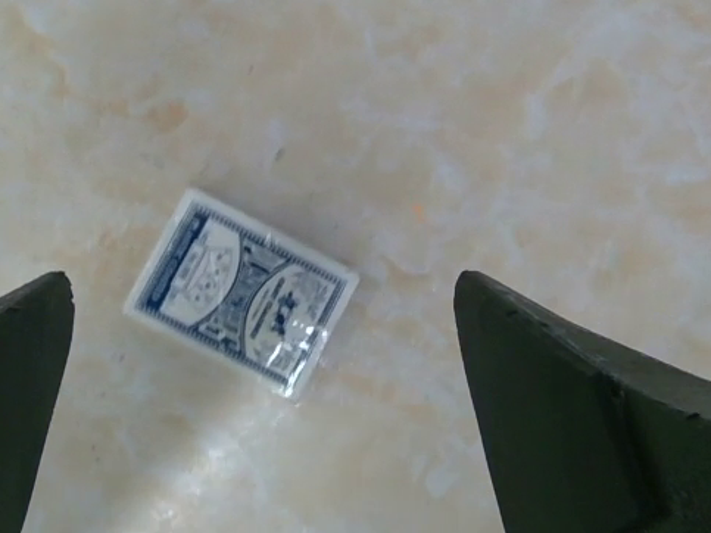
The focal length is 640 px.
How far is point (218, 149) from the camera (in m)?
0.31
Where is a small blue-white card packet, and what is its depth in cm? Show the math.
Pixel: (239, 289)
Opposite edges: (156, 247), (326, 337)
Apparent size = √((326 - 156)² + (337 - 247)²) = 192 px
Actual size ≈ 8.7 cm
Distance = focal length · actual size / apparent size = 640 · 8.7 / 192 = 29.0 cm
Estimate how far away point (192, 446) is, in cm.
29.8
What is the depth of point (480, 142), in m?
0.32
